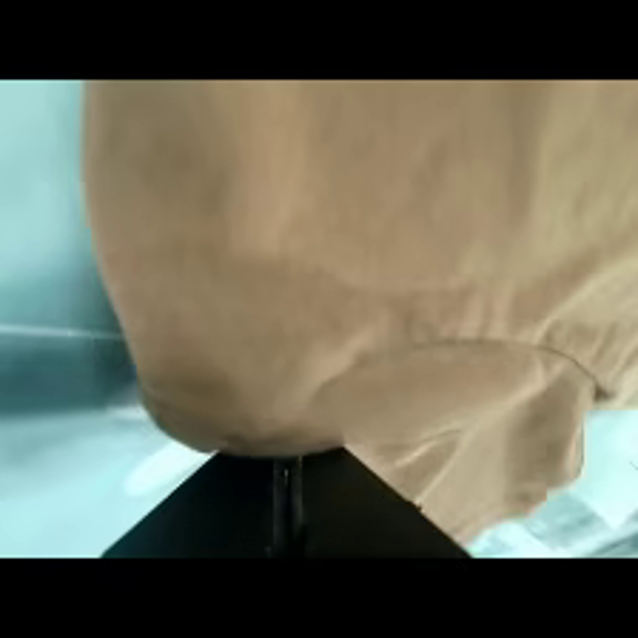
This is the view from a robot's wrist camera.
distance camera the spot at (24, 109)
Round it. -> 10 cm.
